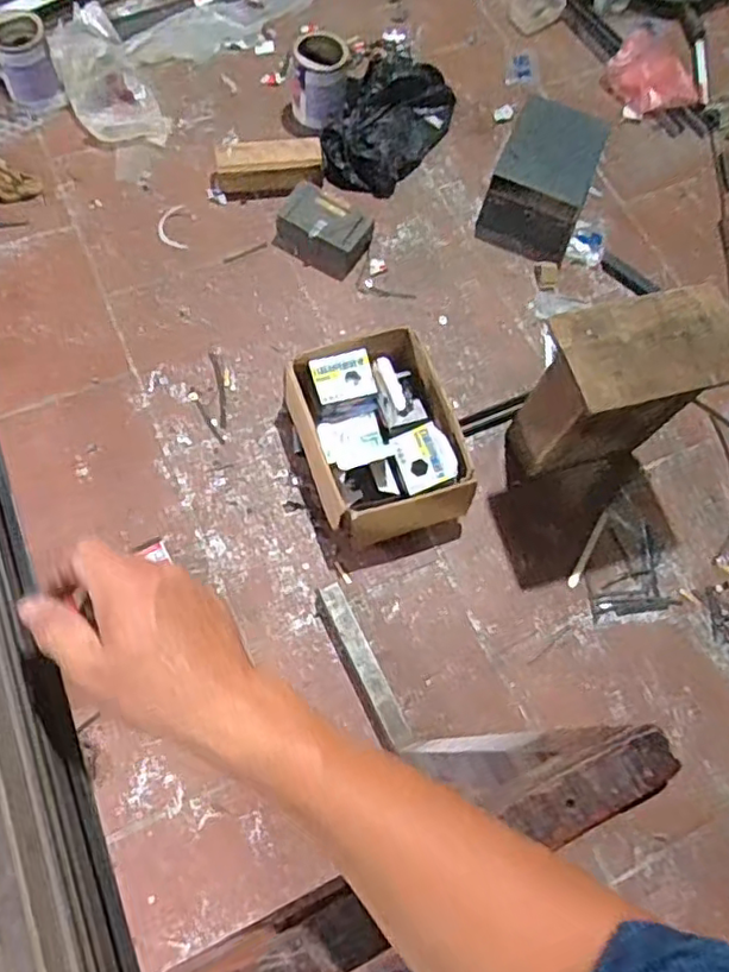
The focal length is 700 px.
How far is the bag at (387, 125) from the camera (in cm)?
166.8
